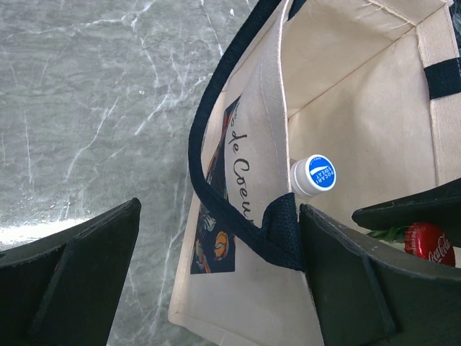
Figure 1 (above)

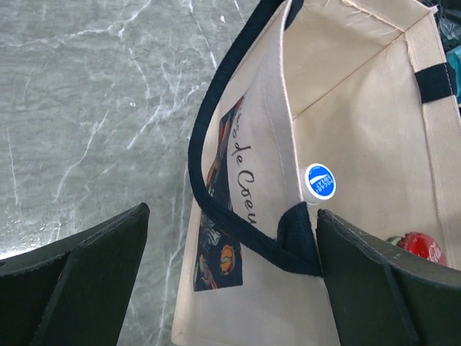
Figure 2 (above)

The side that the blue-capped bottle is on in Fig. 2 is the right.
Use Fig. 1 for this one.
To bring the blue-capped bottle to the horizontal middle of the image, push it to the left.
